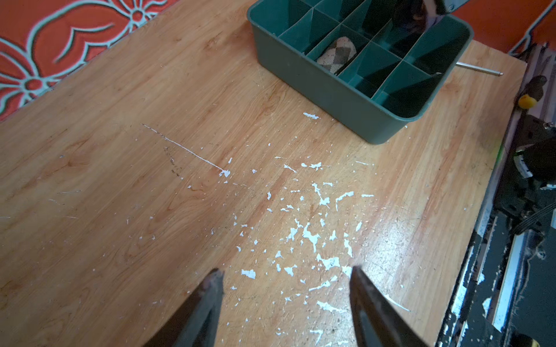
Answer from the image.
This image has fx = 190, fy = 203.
Operator: From this vantage point, how far off is the point at column 135, row 313?
a. 9.5in
b. 1.0in
c. 2.1in
d. 4.5in
Robot: a. 9.5in
Operator: What's the z-distance of the point at column 466, row 186 from the camera?
a. 12.1in
b. 6.7in
Robot: a. 12.1in
Operator: As seen in the photo, which lies farther from the camera: the point at column 133, row 291 or the point at column 377, row 56?
a. the point at column 377, row 56
b. the point at column 133, row 291
Robot: a. the point at column 377, row 56
Operator: How far does the point at column 508, row 247 lie from the point of view of this shot?
a. 11.0in
b. 1.0in
c. 2.3in
d. 5.0in
Robot: a. 11.0in
Operator: Measure how far the point at column 372, row 159 and the point at column 377, row 56 are from each other.
a. 6.5in
b. 9.5in
Robot: a. 6.5in
